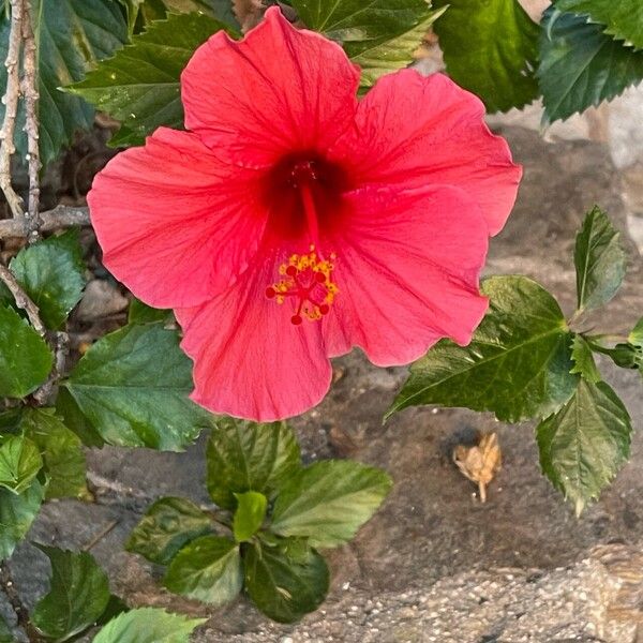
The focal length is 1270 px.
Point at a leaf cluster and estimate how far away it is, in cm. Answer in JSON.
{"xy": [546, 368], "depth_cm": 42.0}
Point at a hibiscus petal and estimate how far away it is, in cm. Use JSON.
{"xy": [432, 143], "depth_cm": 32.9}
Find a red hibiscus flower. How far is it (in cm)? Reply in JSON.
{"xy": [307, 217], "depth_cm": 35.6}
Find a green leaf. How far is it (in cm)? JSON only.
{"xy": [502, 359], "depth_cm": 41.7}
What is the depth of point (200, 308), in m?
0.351
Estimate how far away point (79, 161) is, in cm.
52.8
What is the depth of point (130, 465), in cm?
53.2
